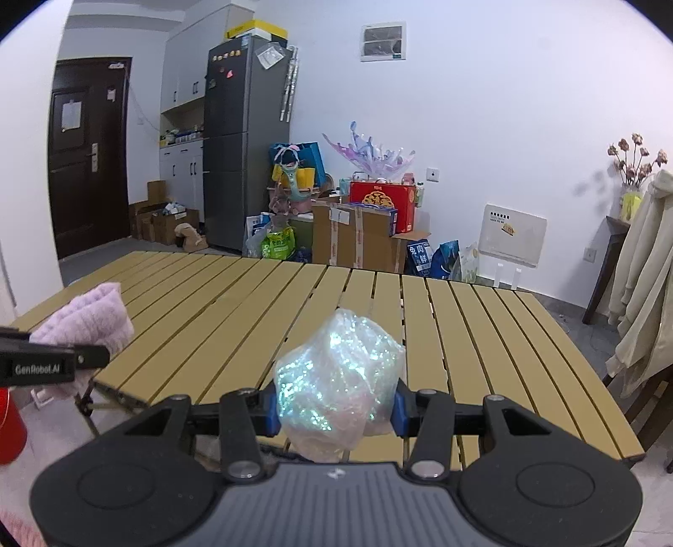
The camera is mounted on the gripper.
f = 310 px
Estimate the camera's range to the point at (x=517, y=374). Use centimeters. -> 41.1 cm
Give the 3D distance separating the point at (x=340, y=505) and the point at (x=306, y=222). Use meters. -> 2.295 m
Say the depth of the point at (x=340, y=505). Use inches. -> 1.8 in
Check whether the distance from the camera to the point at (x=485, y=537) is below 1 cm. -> no
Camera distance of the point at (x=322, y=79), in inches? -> 81.1 in
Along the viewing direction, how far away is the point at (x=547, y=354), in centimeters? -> 45.8 cm
